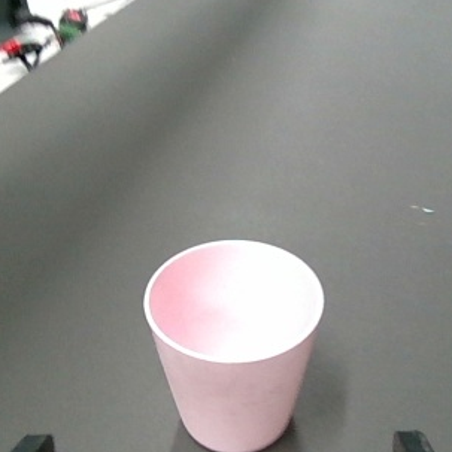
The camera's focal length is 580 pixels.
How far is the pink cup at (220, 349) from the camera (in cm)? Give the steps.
Real span ≈ 9.8 cm
Edges: (195, 440), (250, 242)
Apparent span = √((250 − 195)² + (440 − 242)²) = 205 px
Depth = focal length × real span ÷ apparent span = 580 × 9.8 ÷ 205 = 27.7 cm
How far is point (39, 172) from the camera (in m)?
0.478
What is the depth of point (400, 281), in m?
0.382
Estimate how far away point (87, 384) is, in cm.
31.2
